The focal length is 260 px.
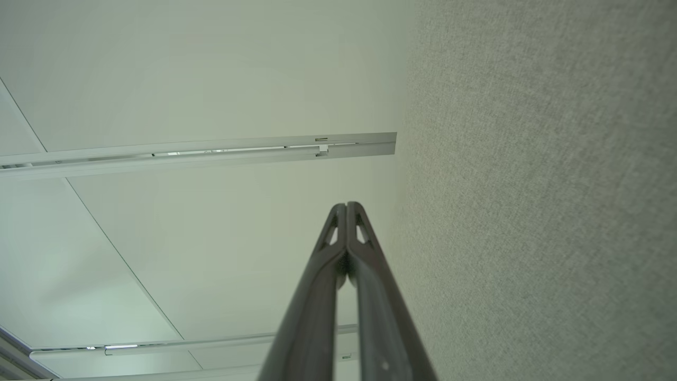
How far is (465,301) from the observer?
0.738ft

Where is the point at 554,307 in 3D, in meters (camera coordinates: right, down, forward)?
(0.120, 0.065, 0.140)

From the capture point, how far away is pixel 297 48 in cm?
61.7

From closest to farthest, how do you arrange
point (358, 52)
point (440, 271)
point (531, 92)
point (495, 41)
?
point (531, 92)
point (495, 41)
point (440, 271)
point (358, 52)

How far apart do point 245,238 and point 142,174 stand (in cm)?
37.1

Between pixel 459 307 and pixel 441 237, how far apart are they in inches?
2.55

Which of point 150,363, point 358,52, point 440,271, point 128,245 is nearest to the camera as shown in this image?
point 440,271

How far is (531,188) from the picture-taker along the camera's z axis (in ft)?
0.489

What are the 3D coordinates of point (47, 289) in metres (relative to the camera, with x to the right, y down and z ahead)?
(-1.117, 0.387, 0.945)

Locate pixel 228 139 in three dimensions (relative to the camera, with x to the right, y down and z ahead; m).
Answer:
(-0.304, -0.137, 0.728)

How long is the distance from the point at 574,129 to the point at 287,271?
1041 millimetres

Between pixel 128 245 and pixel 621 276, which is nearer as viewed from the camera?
pixel 621 276

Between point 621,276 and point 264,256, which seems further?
point 264,256

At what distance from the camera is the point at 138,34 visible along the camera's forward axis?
566mm

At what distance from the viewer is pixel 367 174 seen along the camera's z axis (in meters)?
0.828

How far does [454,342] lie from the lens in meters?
0.253

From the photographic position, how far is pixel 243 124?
708 mm

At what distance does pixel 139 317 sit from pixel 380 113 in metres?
1.297

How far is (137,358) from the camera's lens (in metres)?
1.251

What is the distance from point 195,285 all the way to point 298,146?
73.2cm

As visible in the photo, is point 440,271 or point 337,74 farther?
point 337,74

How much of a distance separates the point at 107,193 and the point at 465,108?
97.1cm

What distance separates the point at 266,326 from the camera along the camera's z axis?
125.0 cm
